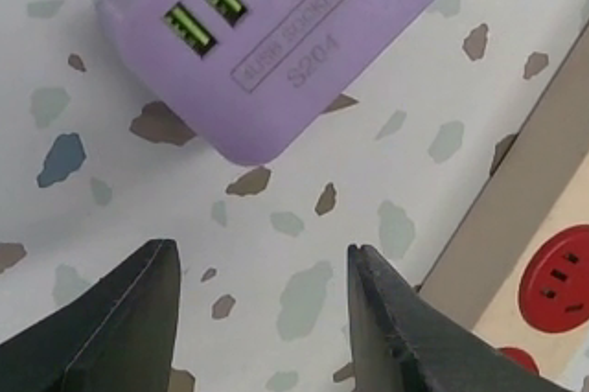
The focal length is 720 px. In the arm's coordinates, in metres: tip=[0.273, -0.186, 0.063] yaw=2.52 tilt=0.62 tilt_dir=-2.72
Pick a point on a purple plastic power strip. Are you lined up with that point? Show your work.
Purple plastic power strip: at (308, 0)
Where the gripper would land if lowered vertically: (203, 166)
Offset right in the picture ≈ 0.017 m
Offset up in the picture ≈ 0.048 m
Picture right, in the arm's axes = (cos(yaw), sin(yaw)) = (cos(2.52), sin(2.52)) = (-0.813, 0.582)
Picture up, in the arm's axes = (-sin(yaw), cos(yaw)) = (-0.582, -0.813)
Move = offset right * picture right + offset up * picture up = 0.017 * (-0.813, 0.582) + 0.048 * (-0.582, -0.813) = (-0.042, -0.029) m
Target = tip + move = (0.273, -0.186) + (-0.042, -0.029) = (0.231, -0.215) m
Length of the move = sqrt((-0.042)^2 + (-0.029)^2) = 0.051 m
Lined up (within 0.02 m)? 0.051 >= 0.02, so no
